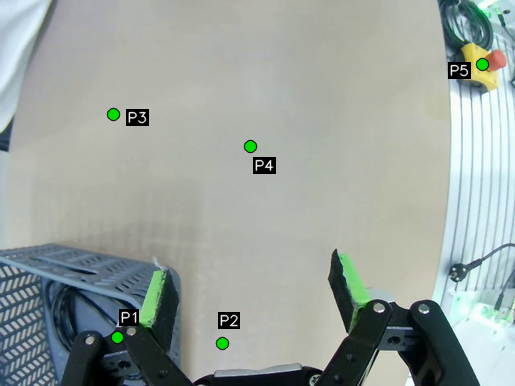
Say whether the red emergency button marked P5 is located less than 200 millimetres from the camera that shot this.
no
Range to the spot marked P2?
about 312 millimetres
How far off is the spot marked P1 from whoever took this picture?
about 89 millimetres
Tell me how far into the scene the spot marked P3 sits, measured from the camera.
about 309 millimetres
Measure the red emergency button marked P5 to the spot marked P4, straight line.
about 486 millimetres
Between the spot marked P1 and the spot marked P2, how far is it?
about 253 millimetres
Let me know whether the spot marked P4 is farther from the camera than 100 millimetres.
yes
